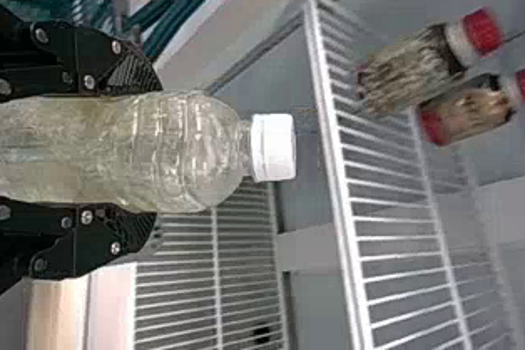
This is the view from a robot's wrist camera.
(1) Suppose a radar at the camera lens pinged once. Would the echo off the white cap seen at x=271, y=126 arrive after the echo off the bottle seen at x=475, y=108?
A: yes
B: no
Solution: B
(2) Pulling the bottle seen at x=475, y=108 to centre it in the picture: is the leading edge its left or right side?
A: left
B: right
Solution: A
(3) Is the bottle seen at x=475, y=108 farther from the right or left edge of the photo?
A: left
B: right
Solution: A
